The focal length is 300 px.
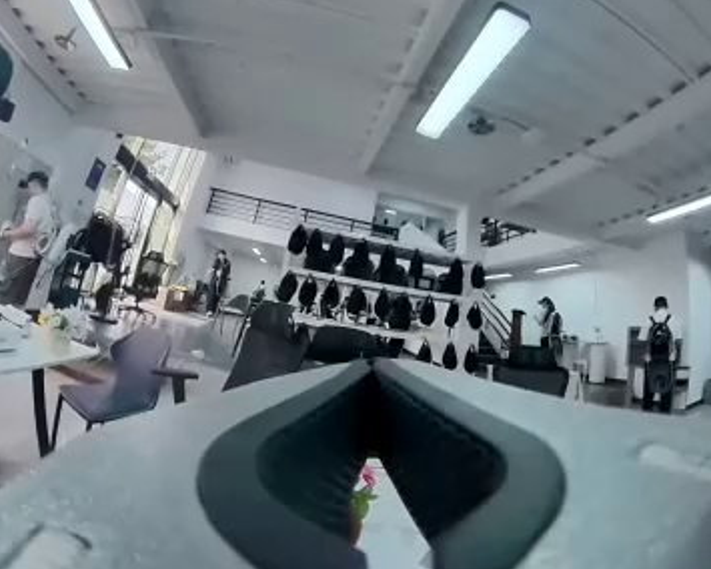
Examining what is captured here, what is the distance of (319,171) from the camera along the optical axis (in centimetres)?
331.1

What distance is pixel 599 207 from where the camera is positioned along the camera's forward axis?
3.359 meters

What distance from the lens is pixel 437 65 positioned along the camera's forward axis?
67.59 inches

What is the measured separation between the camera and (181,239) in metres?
4.598

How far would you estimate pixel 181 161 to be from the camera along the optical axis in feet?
14.137

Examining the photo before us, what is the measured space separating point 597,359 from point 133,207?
8305 mm

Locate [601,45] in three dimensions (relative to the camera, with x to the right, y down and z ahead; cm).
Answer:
(156.7, -142.0, 115.8)

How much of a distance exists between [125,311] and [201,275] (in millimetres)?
1439

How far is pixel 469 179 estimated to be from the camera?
3.352 metres

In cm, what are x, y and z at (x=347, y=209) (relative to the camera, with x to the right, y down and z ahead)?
(-14.8, -128.0, 507.7)

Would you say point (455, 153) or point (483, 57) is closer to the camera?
point (483, 57)

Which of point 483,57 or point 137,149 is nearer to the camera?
point 483,57

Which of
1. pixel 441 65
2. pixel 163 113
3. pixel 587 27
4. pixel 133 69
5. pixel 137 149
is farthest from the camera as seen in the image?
pixel 137 149

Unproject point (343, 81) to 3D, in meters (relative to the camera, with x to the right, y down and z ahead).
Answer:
(-0.117, -1.599, 2.046)

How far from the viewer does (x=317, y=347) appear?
1.473 meters

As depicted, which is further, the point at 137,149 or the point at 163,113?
the point at 137,149

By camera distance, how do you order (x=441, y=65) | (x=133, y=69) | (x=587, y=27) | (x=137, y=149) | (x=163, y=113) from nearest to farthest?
(x=587, y=27) → (x=441, y=65) → (x=133, y=69) → (x=163, y=113) → (x=137, y=149)

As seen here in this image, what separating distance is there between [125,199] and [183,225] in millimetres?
1021

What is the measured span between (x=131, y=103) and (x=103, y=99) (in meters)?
0.432

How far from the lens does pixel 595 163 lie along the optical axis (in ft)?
7.246

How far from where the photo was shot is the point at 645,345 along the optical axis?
367.5cm

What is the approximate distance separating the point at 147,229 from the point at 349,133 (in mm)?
3772

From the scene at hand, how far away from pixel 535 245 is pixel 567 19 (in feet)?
13.048
